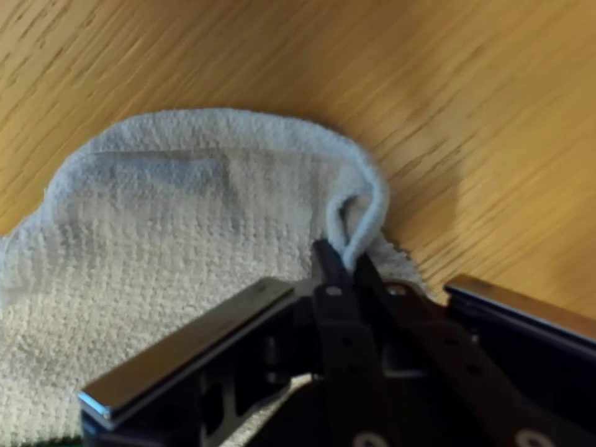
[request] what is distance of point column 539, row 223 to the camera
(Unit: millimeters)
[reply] I'd say 170 millimeters.
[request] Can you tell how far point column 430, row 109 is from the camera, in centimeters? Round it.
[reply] 16 centimeters or so.
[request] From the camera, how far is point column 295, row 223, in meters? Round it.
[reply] Looks like 0.16 meters.
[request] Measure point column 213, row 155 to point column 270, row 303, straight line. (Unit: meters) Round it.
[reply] They're about 0.06 meters apart.
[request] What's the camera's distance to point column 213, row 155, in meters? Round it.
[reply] 0.16 meters, roughly.
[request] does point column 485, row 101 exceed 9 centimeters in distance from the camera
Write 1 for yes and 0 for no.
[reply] 1
